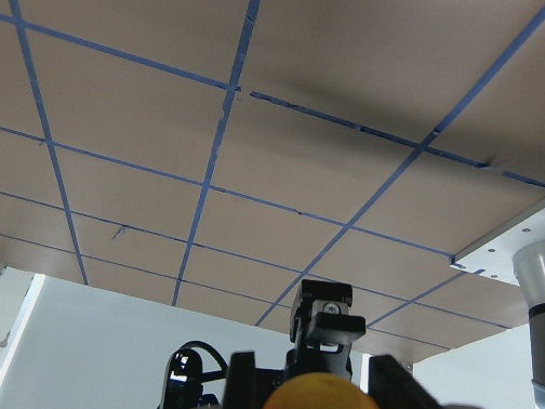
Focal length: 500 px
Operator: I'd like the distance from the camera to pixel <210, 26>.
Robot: 503 millimetres
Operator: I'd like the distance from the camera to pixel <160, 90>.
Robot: 604 millimetres
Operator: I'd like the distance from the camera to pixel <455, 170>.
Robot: 640 millimetres
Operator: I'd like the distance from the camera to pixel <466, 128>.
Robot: 567 millimetres
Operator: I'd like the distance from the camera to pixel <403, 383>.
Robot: 134 millimetres
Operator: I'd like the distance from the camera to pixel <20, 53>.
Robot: 591 millimetres
